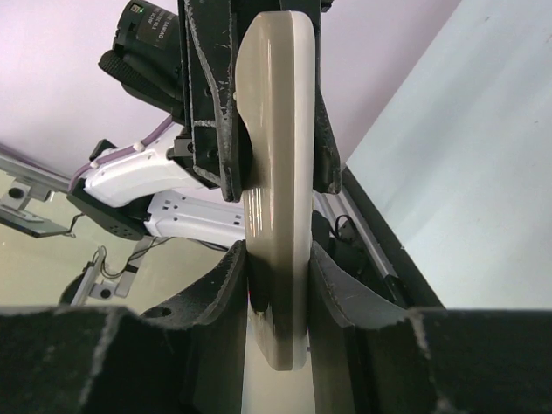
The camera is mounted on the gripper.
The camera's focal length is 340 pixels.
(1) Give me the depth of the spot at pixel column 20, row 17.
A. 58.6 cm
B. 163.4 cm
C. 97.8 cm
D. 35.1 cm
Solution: A
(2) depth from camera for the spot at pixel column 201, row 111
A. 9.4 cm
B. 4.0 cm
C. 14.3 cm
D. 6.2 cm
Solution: C
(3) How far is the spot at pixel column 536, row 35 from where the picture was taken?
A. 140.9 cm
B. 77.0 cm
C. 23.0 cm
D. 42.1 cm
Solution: D
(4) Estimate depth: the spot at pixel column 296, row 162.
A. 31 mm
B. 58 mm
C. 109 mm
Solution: C
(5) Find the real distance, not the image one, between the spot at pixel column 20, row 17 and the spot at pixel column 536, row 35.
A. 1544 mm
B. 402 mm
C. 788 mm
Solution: C
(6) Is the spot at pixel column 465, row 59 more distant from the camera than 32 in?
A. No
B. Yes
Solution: A
